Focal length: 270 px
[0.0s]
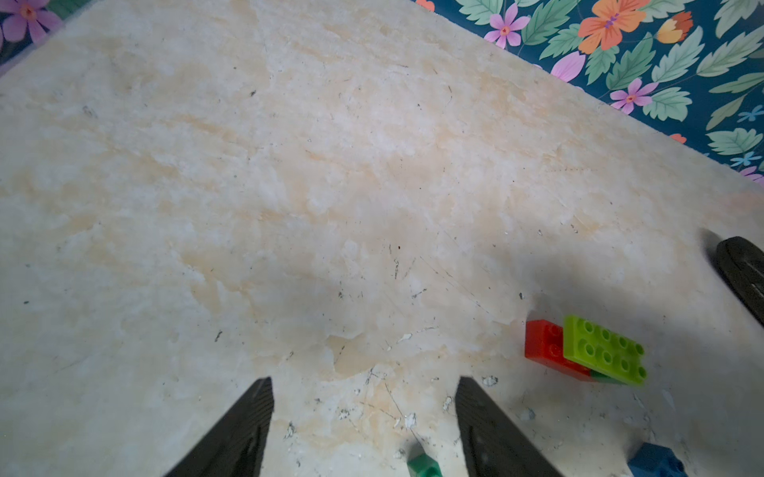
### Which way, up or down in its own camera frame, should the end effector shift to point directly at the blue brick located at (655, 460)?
down

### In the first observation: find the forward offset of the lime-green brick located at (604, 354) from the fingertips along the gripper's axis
8.3 cm

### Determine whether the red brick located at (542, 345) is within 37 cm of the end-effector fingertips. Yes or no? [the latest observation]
yes

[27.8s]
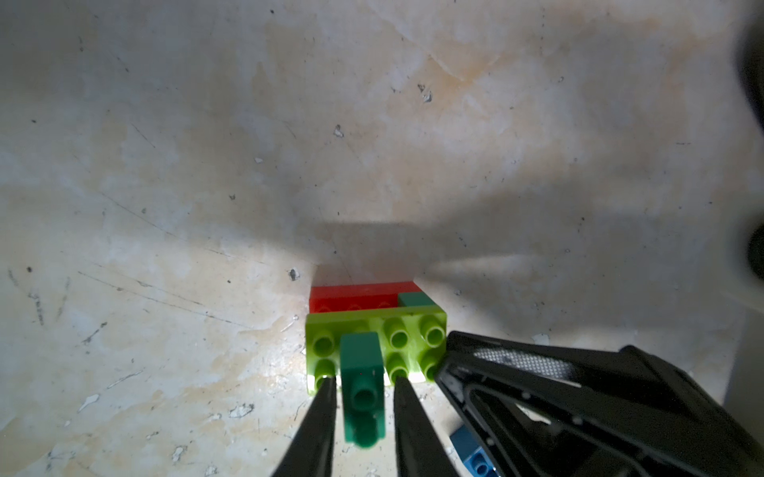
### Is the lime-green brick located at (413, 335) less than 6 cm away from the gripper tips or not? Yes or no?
yes

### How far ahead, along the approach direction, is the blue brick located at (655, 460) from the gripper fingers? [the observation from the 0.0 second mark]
5.8 cm

